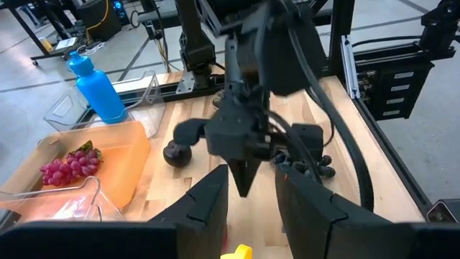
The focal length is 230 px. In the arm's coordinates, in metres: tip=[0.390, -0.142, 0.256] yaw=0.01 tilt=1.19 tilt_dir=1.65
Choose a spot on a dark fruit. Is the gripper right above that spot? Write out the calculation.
Dark fruit: pixel (176, 152)
Spot straight below the gripper: below the picture
Offset right in the picture ≈ -0.164 m
Offset up in the picture ≈ 0.249 m
Picture right, in the arm's axes = (cos(yaw), sin(yaw)) = (cos(0.01), sin(0.01)) = (1.000, 0.010)
Picture up, in the arm's axes = (-sin(yaw), cos(yaw)) = (-0.010, 1.000)
Move = offset right · picture right + offset up · picture up = -0.164 · (1.000, 0.010) + 0.249 · (-0.010, 1.000) = (-0.166, 0.247) m
New position = tip + move = (0.390, -0.142) + (-0.166, 0.247) = (0.224, 0.105) m
Length of the move = √((-0.166)² + 0.247²) = 0.298 m
Lined up (within 0.02 m)? 0.298 ≥ 0.02, so no
